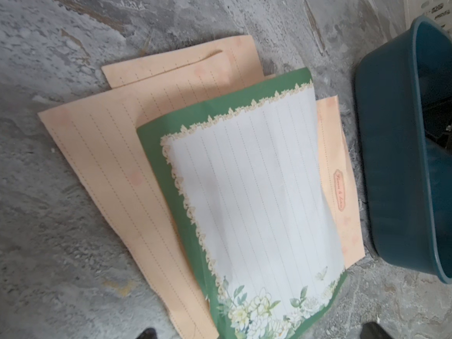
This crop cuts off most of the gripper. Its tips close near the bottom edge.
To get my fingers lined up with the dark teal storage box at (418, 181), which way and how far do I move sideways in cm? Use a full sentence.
Compared with the fingertips, the dark teal storage box sits off to the side by 13.6cm right.
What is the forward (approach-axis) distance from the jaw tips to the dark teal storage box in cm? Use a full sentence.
In the pointing direction, the distance still to close between the jaws and the dark teal storage box is 14.1cm.
